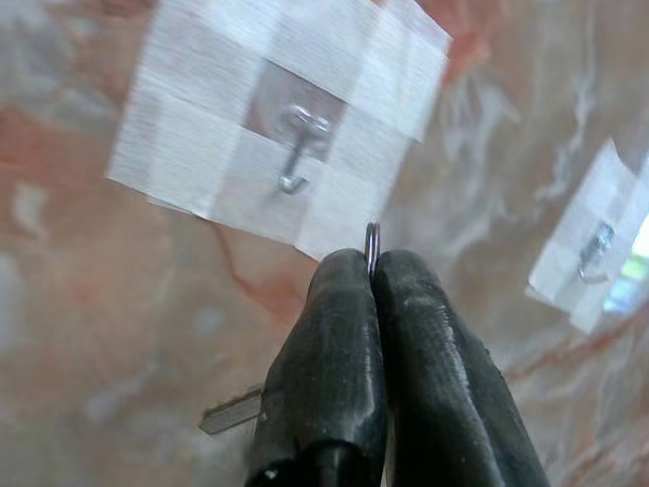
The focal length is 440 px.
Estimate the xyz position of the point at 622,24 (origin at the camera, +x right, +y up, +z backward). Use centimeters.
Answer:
(13.7, 10.1, -19.5)

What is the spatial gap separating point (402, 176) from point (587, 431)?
12.64 inches

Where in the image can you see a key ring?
(372, 242)

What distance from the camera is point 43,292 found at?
12.5 centimetres

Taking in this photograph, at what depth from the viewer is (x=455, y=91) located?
168 millimetres

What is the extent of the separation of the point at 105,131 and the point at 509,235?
0.180m

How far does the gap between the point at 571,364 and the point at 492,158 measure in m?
0.183

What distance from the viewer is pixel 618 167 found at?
0.230m

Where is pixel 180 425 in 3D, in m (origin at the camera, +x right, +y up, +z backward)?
(-0.054, -0.069, -0.163)

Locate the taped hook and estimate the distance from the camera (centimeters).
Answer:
(294, 151), 15.1 centimeters

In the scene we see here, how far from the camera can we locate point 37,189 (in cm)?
11.9

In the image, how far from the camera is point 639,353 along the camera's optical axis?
33.4cm

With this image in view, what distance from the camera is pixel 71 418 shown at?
14.1 cm

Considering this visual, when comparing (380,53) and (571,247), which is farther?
(571,247)

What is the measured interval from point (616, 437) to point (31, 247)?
47.8cm

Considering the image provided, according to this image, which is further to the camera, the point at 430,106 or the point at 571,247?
the point at 571,247

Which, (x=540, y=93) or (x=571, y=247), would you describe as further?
(x=571, y=247)

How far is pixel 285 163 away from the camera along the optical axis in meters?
0.151

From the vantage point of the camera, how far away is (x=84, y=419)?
144mm
